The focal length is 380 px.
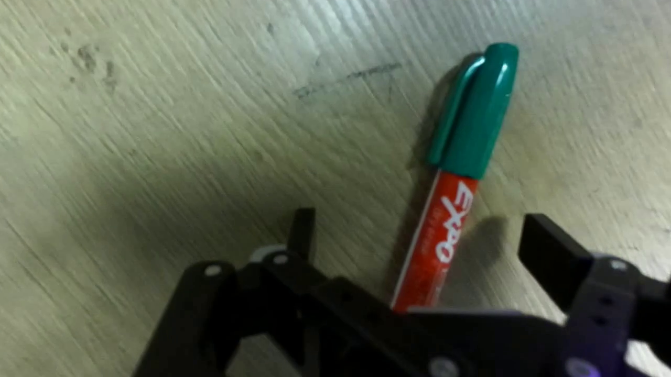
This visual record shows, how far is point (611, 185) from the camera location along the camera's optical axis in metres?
0.178

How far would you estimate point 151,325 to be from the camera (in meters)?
0.169

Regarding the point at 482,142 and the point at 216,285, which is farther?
the point at 482,142

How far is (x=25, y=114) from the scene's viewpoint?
14.7 centimetres

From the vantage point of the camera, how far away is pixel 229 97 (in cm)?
15.3

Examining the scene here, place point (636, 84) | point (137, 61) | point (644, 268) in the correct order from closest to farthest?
1. point (137, 61)
2. point (636, 84)
3. point (644, 268)

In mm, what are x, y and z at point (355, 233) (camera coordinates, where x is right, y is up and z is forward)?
(7, -19, 170)

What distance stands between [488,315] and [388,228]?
0.078 metres

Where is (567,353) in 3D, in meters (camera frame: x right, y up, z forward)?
(0.043, -0.031, 0.072)

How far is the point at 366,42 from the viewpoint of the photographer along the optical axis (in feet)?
0.503

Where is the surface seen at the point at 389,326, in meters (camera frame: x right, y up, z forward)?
(0.011, -0.029, 0.081)

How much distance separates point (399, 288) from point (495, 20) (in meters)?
0.117

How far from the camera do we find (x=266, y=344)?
17.7 cm

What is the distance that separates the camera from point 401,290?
162 millimetres

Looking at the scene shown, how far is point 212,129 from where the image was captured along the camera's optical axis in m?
0.154

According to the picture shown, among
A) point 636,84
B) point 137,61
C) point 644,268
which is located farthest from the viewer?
point 644,268

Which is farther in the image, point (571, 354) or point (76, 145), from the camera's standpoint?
point (76, 145)

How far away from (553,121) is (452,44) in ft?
0.187

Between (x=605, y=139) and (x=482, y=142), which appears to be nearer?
(x=482, y=142)

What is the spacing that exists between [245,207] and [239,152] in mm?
23

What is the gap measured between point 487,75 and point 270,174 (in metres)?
0.094

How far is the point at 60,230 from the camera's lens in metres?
0.157

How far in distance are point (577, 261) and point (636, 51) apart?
105mm
